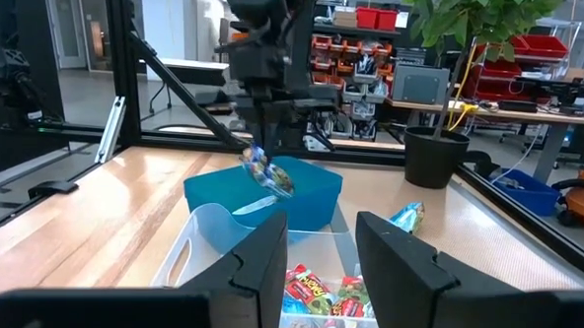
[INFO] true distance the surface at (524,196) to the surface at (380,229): 248 centimeters
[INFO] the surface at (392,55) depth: 202 centimeters
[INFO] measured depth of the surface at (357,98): 208 centimeters
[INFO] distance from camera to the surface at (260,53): 34 centimeters
